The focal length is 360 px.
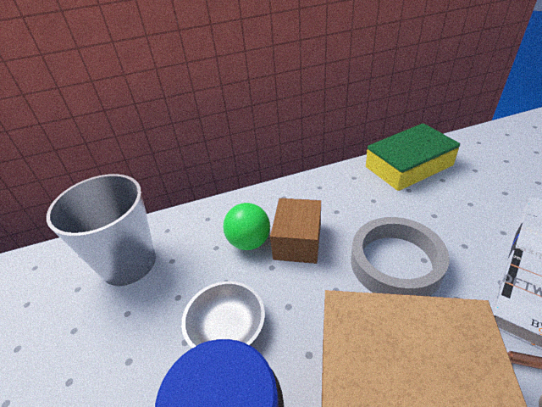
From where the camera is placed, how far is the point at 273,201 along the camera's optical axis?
1.595 ft

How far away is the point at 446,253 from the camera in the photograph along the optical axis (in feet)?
1.21

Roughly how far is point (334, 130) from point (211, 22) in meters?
0.36

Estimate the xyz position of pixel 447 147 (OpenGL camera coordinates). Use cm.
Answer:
(24.0, 7.6, -48.4)

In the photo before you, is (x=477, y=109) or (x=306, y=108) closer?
(x=306, y=108)

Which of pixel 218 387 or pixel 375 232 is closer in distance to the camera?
pixel 218 387

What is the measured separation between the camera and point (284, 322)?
1.155 ft

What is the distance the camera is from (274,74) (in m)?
0.69

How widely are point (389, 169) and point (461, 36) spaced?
0.50 meters

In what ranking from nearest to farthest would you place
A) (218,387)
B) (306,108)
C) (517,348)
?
(218,387)
(517,348)
(306,108)

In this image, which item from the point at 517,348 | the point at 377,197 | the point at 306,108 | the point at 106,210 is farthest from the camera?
the point at 306,108

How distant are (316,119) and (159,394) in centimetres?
67.1

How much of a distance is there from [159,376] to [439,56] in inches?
32.24

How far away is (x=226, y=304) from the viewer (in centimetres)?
36.7

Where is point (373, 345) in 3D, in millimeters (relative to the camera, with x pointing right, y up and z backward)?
(68, -94, -235)

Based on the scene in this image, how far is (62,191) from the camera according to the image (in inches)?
27.58

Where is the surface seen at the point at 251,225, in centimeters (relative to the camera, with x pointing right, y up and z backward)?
(-2.1, -2.5, -38.9)

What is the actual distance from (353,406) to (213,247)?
26.1cm

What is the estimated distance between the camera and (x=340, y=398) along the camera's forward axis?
213 mm

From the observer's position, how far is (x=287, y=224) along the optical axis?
0.40 m

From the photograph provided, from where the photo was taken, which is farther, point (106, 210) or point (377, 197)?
point (377, 197)

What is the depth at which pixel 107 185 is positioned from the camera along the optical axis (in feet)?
1.30

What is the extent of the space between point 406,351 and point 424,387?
23 mm
